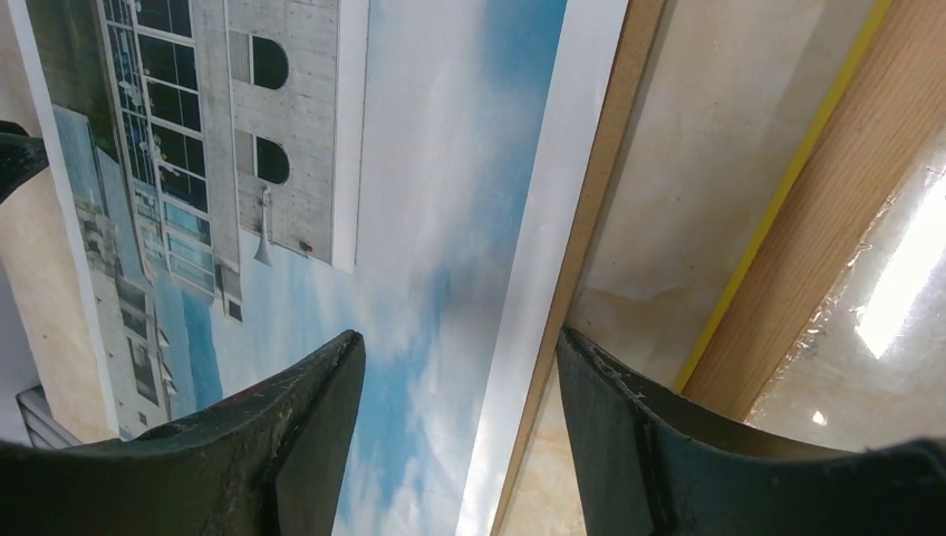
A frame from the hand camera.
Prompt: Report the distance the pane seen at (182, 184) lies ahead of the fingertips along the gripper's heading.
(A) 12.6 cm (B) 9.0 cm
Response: B

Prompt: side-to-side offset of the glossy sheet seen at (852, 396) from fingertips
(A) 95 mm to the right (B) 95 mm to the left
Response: A

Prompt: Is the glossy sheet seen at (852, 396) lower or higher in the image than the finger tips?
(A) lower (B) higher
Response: A

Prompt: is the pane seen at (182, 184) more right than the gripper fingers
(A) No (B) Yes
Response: A

